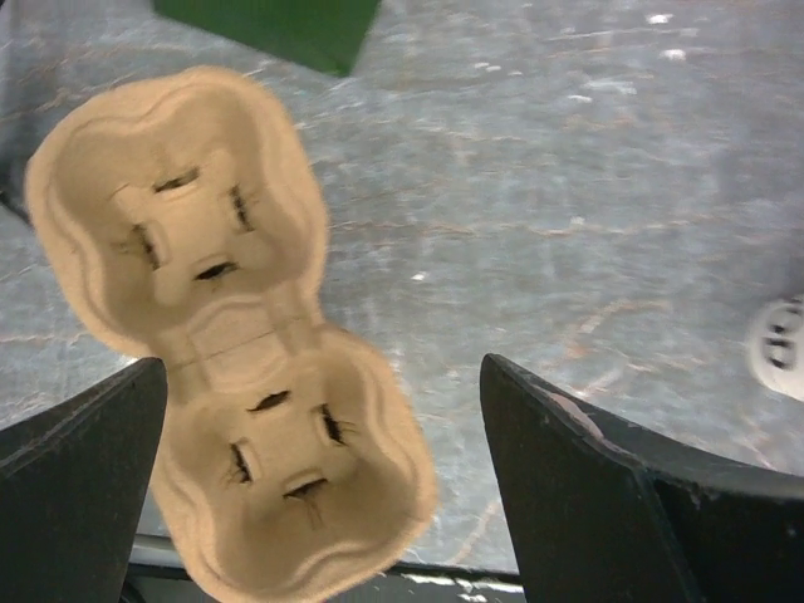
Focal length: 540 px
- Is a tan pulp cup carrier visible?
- yes
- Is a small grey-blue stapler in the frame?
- no
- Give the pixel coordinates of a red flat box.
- This image doesn't seem to have a red flat box in it.
